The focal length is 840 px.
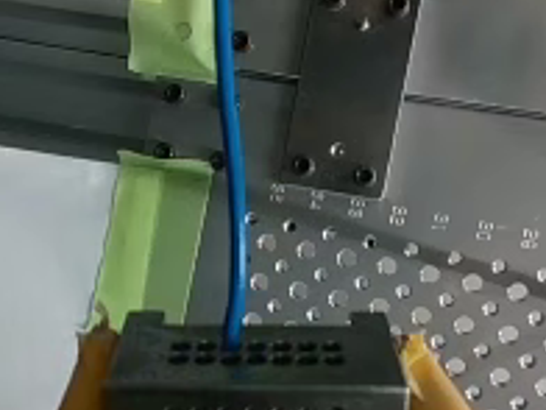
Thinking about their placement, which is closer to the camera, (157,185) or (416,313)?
(416,313)

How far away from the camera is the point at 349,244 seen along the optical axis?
405mm

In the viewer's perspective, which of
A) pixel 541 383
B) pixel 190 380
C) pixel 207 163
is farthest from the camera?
pixel 207 163

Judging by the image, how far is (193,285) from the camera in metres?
0.42

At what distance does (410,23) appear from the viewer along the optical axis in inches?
15.65

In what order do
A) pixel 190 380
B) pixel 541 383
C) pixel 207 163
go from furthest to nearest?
pixel 207 163 → pixel 541 383 → pixel 190 380

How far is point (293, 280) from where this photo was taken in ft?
1.35

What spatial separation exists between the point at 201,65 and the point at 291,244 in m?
0.10

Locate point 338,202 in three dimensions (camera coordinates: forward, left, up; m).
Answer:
(0.406, -0.032, 0.001)

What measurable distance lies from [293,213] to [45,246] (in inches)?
5.29

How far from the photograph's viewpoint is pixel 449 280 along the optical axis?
395 millimetres

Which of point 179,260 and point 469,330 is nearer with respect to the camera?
point 469,330

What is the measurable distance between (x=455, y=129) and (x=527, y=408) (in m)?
0.13

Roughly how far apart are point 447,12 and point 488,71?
34mm

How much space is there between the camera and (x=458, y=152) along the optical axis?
0.40 metres

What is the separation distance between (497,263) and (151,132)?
0.18 m

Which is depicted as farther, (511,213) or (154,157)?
(154,157)

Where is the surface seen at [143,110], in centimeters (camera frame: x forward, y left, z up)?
(43.4, 6.7, 4.9)

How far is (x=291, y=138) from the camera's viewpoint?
0.41 m

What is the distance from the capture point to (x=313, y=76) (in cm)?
40.7

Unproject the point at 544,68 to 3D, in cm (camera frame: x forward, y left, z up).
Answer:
(38.9, -12.3, 6.1)

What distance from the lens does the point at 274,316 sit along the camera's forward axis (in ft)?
1.35

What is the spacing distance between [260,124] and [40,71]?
127 millimetres
